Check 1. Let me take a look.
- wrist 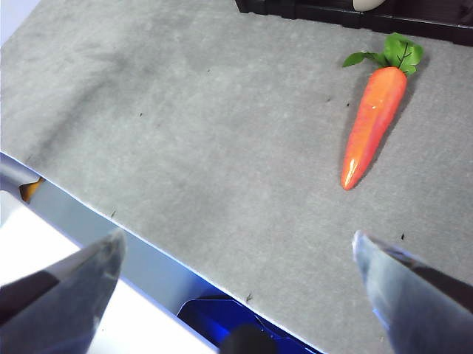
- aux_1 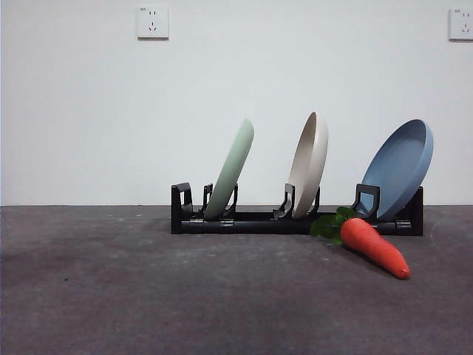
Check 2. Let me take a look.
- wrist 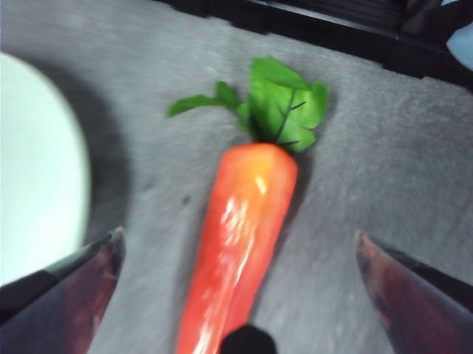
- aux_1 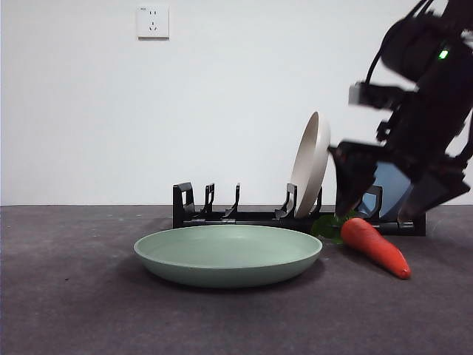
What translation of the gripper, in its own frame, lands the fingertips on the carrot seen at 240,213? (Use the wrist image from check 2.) The move that takes the tool tip to the carrot seen at 240,213, in its own frame, is 0.1 cm to the left, 0.2 cm up and 1.9 cm forward.
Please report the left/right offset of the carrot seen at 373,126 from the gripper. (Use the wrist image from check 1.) Centering the tool tip on the carrot seen at 373,126 calls for a sideways translation of 13.7 cm to the right.
